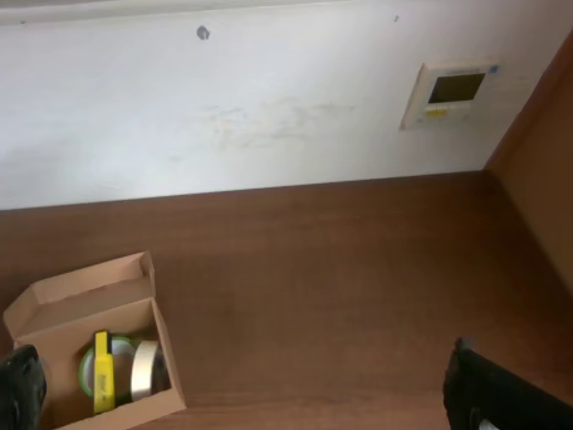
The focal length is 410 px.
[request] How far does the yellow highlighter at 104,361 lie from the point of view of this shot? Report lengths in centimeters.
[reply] 55.5 cm
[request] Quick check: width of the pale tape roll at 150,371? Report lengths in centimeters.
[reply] 4.5 cm
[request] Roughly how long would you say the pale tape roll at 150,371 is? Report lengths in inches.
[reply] 2.7 in
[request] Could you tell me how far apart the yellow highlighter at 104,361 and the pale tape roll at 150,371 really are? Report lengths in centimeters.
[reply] 7.3 cm
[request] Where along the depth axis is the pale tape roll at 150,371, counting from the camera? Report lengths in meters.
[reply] 0.529 m
